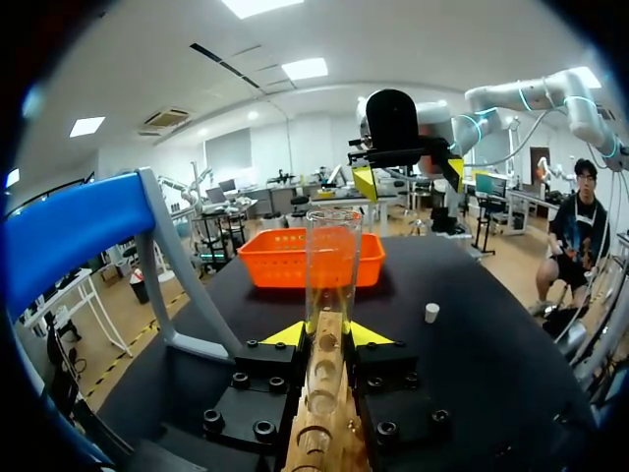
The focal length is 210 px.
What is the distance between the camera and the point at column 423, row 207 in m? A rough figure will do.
Approximately 4.4 metres.
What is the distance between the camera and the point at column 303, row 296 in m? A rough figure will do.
Approximately 0.4 metres.
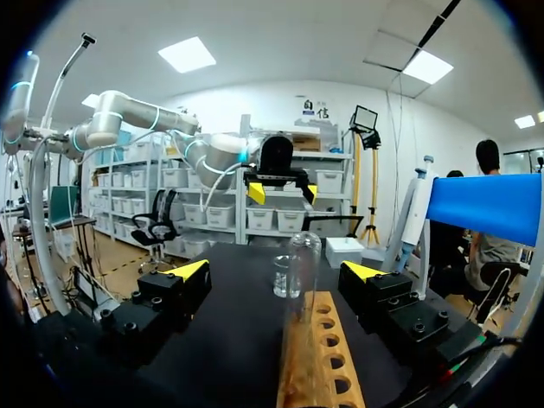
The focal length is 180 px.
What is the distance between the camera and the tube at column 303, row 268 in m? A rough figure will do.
Approximately 0.1 metres.
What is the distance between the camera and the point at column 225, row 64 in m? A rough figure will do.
Approximately 1.9 metres.
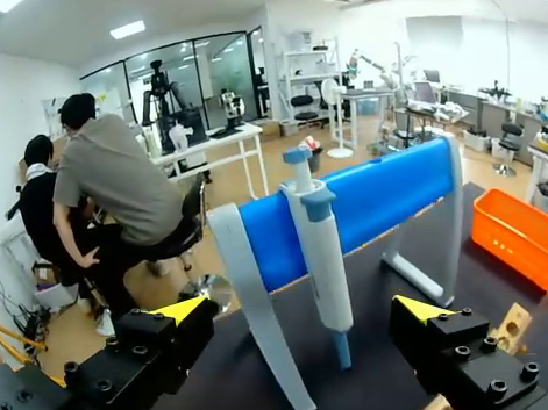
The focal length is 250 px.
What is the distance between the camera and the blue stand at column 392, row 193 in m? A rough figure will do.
Approximately 0.2 metres.
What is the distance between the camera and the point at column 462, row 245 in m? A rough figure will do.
Approximately 0.4 metres.
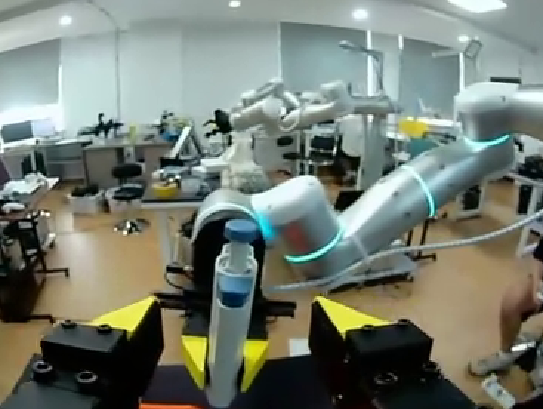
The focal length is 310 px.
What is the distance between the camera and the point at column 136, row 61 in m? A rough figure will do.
Approximately 4.3 metres.
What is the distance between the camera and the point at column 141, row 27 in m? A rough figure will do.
Approximately 4.1 metres.
